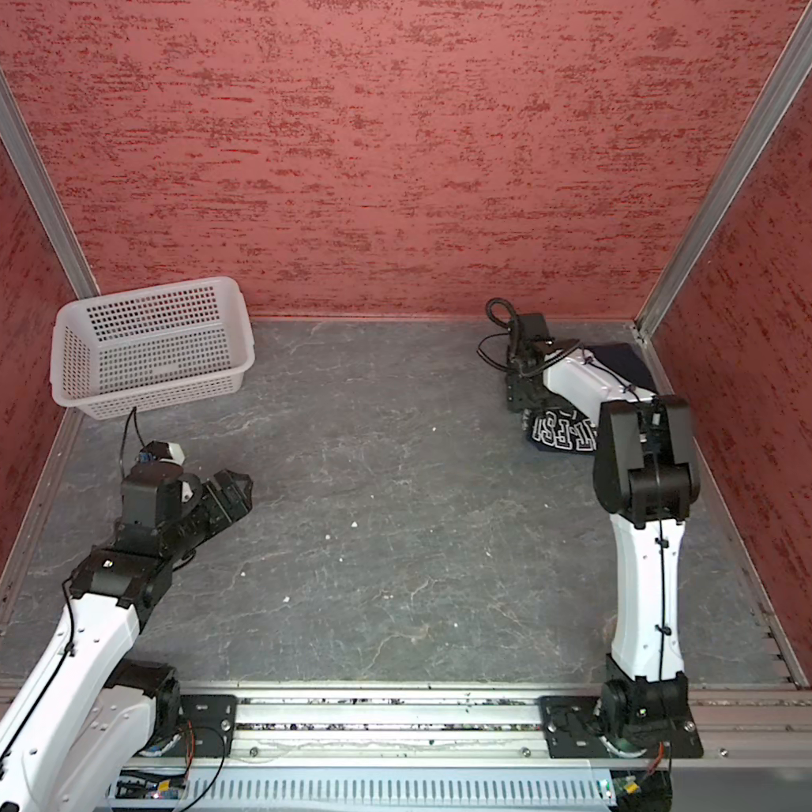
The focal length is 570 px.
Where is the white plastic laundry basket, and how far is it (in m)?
(119, 353), 1.168 m
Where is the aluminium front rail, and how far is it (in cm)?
(318, 728), 76.4 cm
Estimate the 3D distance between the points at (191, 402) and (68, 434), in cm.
25.0
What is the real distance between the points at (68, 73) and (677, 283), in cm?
117.1
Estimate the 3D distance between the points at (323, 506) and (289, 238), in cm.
51.3
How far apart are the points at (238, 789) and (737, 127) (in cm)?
123.5
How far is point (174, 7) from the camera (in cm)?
79.8
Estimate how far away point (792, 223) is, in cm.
87.9
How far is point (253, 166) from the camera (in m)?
0.984
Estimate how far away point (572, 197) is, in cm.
104.0
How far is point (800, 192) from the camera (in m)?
0.869
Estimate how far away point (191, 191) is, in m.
1.030
